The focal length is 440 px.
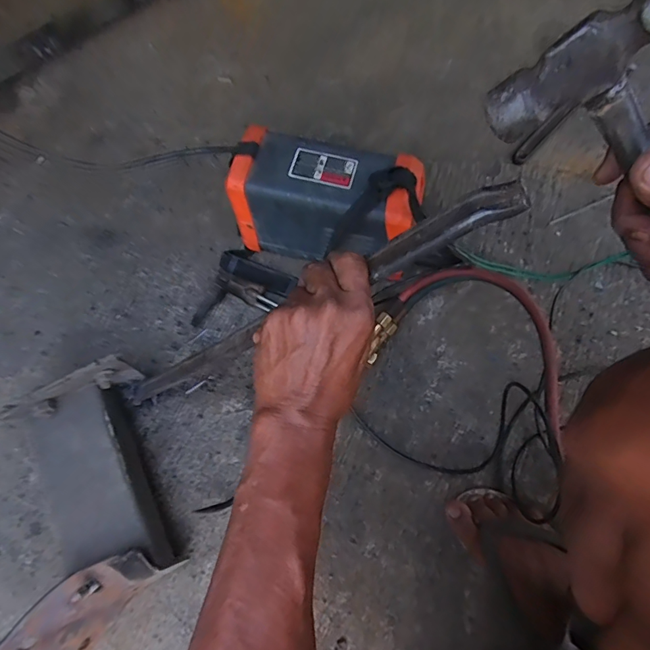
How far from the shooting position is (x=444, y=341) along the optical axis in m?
0.65

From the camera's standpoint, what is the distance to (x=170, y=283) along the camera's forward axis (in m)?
0.69

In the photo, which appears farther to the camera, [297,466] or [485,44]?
[485,44]

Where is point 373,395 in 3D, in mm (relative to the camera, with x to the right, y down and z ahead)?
(68, 99, 621)

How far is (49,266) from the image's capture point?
0.69 metres

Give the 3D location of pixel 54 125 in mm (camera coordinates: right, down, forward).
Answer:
(-480, -355, 782)

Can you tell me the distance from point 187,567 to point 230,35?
91.6 cm

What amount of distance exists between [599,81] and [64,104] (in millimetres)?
885

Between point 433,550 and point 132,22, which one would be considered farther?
point 132,22

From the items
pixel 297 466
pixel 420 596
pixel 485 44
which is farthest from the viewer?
pixel 485 44

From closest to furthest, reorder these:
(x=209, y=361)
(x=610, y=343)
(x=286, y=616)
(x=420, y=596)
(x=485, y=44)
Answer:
1. (x=286, y=616)
2. (x=209, y=361)
3. (x=420, y=596)
4. (x=610, y=343)
5. (x=485, y=44)

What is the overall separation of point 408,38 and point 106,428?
2.721ft

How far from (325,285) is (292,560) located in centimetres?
17.0

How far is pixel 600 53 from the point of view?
0.24 meters

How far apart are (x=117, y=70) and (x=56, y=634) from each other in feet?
2.99

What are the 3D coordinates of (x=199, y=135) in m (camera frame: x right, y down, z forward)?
(-0.220, -0.331, 0.772)

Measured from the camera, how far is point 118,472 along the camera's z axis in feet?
1.69

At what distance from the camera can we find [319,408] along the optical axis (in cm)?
29.1

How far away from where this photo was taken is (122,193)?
2.404ft

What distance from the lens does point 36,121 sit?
30.81 inches

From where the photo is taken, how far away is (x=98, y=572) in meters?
0.46

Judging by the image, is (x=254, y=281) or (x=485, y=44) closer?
(x=254, y=281)

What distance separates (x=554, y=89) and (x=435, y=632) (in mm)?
575
